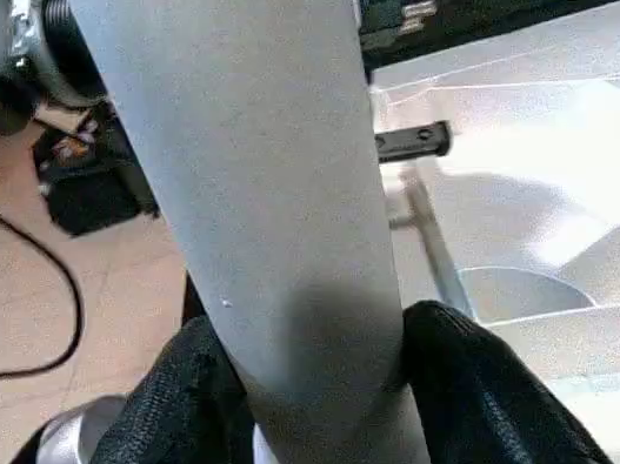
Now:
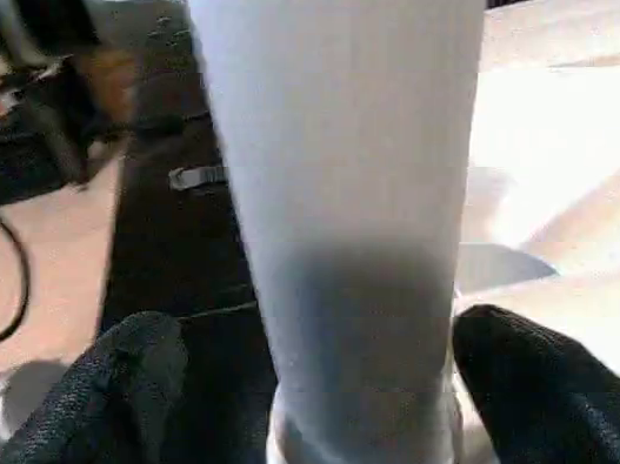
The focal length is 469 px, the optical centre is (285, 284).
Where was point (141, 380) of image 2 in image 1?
on the gripper
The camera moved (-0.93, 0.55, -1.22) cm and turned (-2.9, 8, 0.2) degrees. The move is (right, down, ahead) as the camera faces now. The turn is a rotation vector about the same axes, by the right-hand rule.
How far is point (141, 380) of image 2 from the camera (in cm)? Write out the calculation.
Match in image 1: it moves with the camera, so can't triangulate
Depth: about 8.1 cm
